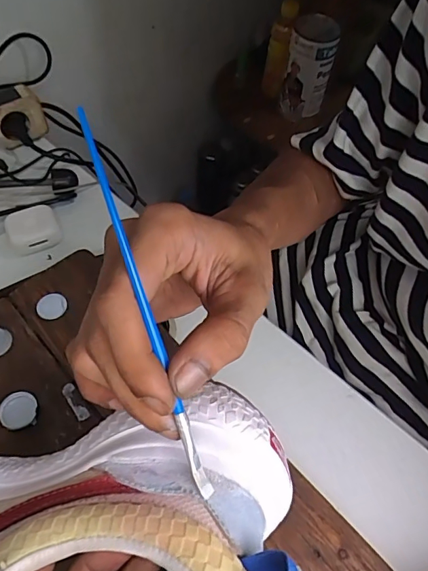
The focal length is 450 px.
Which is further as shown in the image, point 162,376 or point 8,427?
point 8,427

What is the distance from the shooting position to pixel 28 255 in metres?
0.505

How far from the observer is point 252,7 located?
1.039m

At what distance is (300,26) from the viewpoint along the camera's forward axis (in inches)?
32.13

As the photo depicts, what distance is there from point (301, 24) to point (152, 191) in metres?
0.569

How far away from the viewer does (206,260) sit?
212mm

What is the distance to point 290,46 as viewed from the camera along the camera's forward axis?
0.834 metres

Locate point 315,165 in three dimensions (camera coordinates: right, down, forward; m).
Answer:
(0.090, -0.106, 0.402)

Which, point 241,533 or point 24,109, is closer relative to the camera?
point 241,533

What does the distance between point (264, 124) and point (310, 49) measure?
0.173m

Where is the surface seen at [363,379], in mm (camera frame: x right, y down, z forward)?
(155, 98, 472)

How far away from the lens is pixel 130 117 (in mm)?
1069

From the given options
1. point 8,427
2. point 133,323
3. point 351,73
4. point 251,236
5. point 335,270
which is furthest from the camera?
point 351,73

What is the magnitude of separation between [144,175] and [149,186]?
0.039 metres

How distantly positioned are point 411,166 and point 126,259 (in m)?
0.249

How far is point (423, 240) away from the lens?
359 mm

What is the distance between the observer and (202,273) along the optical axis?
8.38 inches

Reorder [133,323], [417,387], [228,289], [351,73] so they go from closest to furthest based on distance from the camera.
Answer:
1. [133,323]
2. [228,289]
3. [417,387]
4. [351,73]

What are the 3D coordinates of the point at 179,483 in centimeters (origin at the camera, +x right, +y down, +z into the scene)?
(-1.6, 8.8, 20.3)

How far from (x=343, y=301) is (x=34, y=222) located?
34.9 cm

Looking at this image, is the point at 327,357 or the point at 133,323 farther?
the point at 327,357

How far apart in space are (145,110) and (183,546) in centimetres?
105.7

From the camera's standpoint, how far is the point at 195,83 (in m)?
1.111
